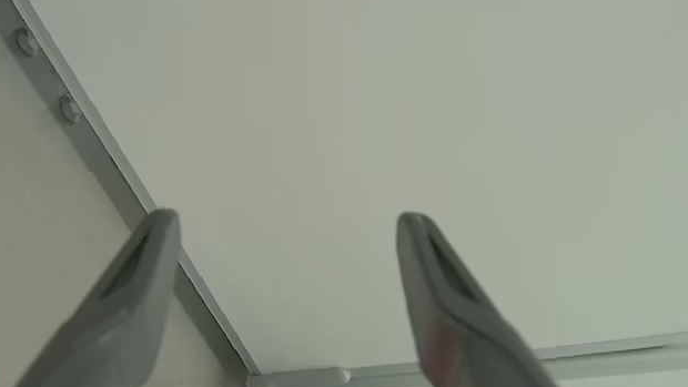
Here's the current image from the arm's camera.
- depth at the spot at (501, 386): 2.9 in.
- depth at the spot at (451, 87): 24.1 in.
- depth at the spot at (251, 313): 34.1 in.
